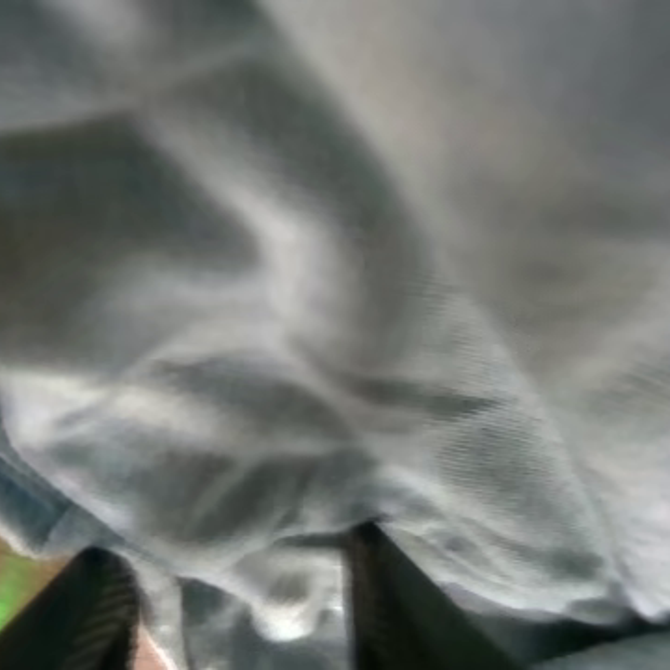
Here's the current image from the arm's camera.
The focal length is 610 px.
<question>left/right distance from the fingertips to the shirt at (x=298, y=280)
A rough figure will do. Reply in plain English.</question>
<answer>The arm's lateral step to align the jaws with the shirt at (x=298, y=280) is 6 millimetres right.</answer>
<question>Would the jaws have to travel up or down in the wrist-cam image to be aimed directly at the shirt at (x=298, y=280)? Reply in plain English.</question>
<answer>From the wrist cam's viewpoint, getting the tool on the shirt at (x=298, y=280) means going up.</answer>
